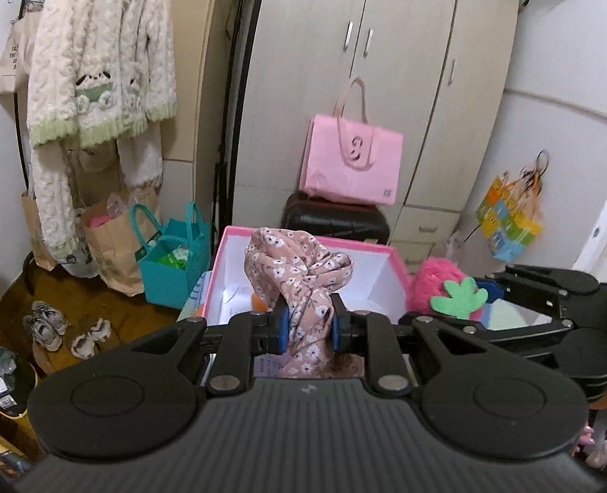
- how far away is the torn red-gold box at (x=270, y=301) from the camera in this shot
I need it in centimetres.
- I don't see any torn red-gold box in this image.
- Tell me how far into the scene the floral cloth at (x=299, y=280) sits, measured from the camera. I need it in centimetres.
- about 13.9 cm
